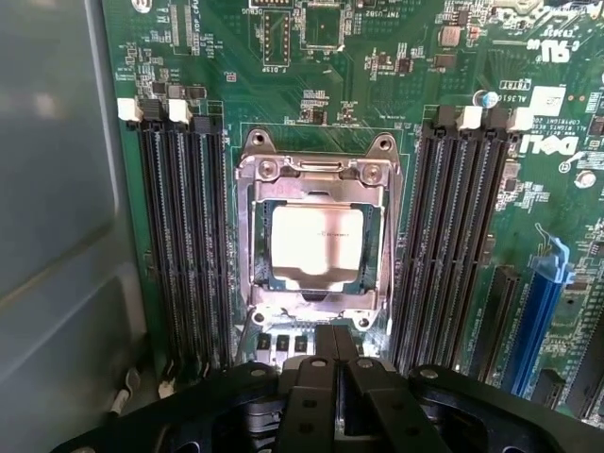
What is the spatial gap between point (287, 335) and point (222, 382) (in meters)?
0.108

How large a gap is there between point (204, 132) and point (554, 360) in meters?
0.219

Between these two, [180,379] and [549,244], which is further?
[180,379]

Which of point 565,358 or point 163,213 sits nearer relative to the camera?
point 163,213

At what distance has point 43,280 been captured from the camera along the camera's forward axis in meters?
0.126

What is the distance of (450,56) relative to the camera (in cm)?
14.9

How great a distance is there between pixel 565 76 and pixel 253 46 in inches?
5.07

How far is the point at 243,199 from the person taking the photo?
172 millimetres

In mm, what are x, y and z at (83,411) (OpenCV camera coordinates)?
(-95, 79, 160)

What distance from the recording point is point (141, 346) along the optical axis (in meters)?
0.207

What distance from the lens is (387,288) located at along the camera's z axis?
188 mm

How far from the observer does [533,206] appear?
0.564 feet

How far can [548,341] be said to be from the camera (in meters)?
0.200

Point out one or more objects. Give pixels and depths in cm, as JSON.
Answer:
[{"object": "green board", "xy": [311, 94], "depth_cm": 15.7}]

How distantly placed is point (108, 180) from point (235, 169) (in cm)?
5.6

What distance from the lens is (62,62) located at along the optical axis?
0.426 ft

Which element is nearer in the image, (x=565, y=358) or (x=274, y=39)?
(x=274, y=39)

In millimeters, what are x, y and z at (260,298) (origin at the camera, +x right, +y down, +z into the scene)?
(-21, 34, 189)
